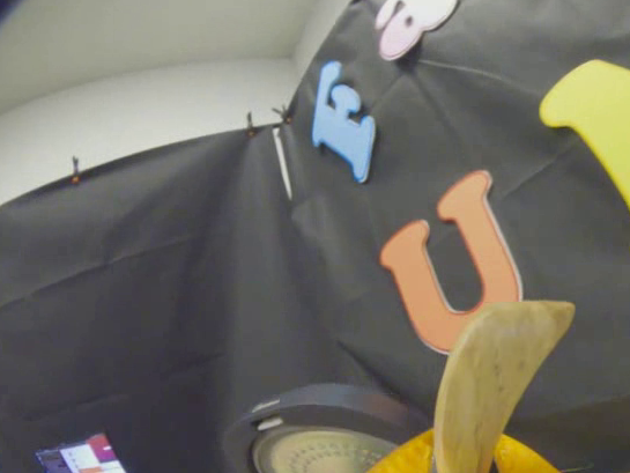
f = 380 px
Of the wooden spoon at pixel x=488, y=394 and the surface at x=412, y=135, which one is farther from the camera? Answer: the surface at x=412, y=135
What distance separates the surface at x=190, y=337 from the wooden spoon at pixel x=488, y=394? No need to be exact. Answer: 107 centimeters
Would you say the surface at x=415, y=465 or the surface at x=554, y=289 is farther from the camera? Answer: the surface at x=554, y=289
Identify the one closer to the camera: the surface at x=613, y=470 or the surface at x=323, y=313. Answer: the surface at x=613, y=470
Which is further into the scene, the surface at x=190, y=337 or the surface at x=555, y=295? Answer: the surface at x=190, y=337
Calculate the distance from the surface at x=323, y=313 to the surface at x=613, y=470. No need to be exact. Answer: 81 centimeters
